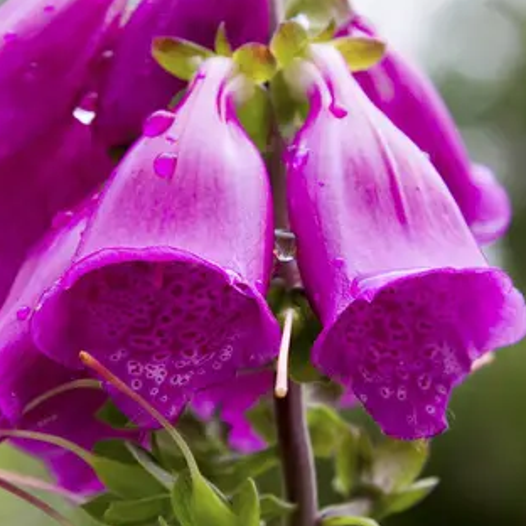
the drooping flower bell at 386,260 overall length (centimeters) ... 4.6
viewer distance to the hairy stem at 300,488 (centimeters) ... 22.5
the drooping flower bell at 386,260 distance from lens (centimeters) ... 20.8
